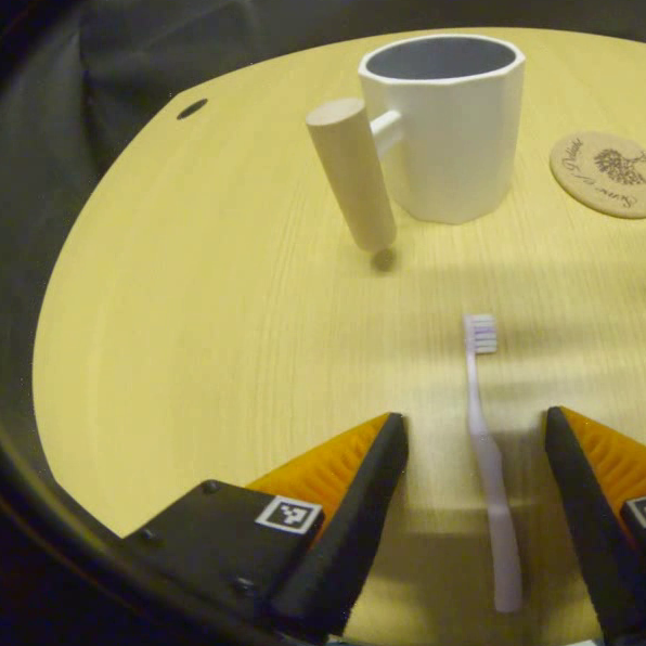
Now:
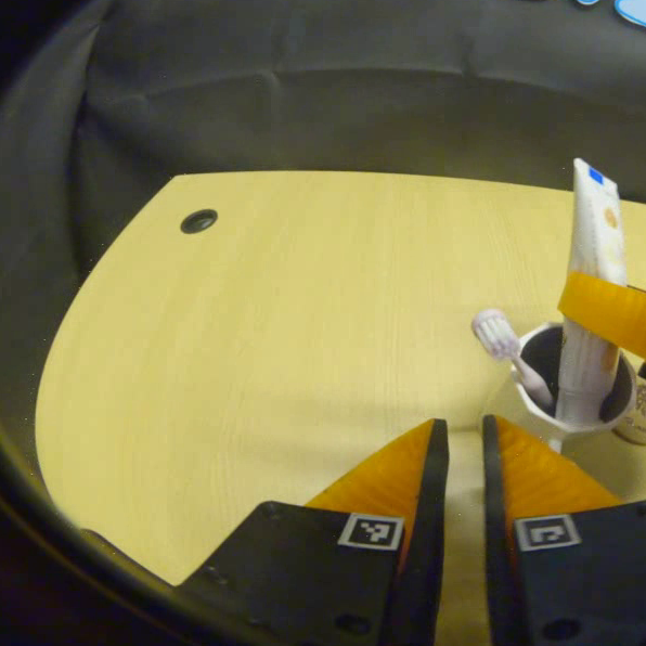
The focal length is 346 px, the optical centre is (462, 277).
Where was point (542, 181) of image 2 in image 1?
[516, 28]
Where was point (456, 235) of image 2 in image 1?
hidden
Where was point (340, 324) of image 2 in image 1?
[282, 137]
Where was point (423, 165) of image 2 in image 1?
[393, 31]
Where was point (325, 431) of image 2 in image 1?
[239, 210]
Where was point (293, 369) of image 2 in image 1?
[234, 173]
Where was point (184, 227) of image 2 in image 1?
[180, 116]
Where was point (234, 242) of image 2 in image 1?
[221, 114]
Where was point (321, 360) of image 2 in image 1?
[257, 163]
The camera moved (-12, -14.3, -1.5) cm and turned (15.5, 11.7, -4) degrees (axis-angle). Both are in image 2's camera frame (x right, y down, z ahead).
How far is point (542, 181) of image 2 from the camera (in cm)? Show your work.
In image 1: (516, 28)
Lens distortion: too large to triangulate
Depth ≈ 56.3 cm
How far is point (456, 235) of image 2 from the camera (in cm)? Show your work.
In image 1: hidden, so can't triangulate
Depth ≈ 42.2 cm
